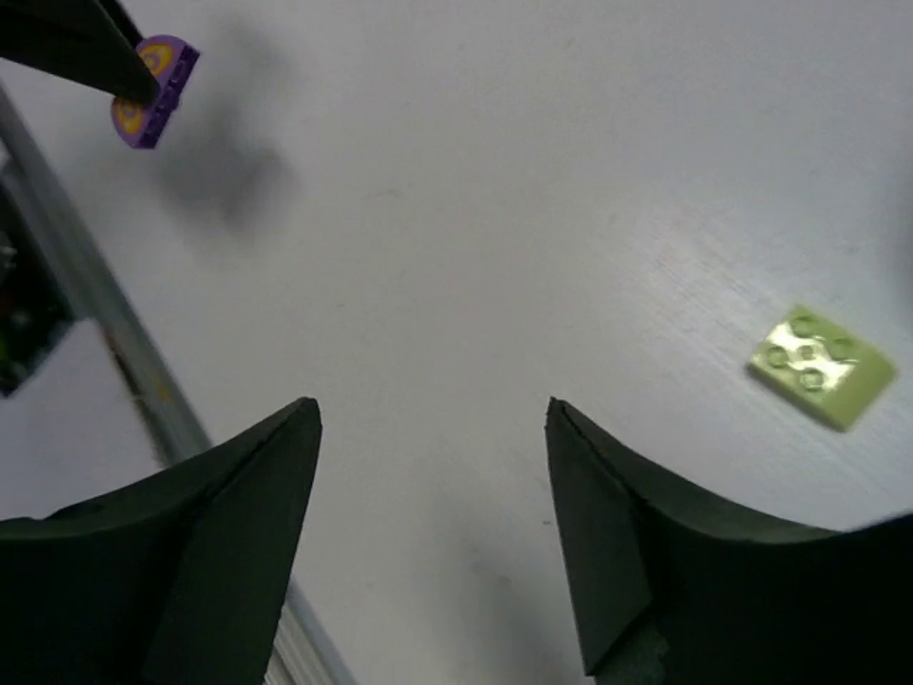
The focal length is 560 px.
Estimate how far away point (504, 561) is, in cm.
28.5
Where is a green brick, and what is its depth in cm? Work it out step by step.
Position in the image: (825, 370)
Edge pixels: (772, 331), (872, 402)
Size in pixels = sqrt((872 - 772)^2 + (402 - 331)^2) = 123 px
Physical size: about 4.7 cm
Depth = focal length * physical size / size in pixels = 560 * 4.7 / 123 = 21.4 cm
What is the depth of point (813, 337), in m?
0.228
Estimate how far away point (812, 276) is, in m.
0.249
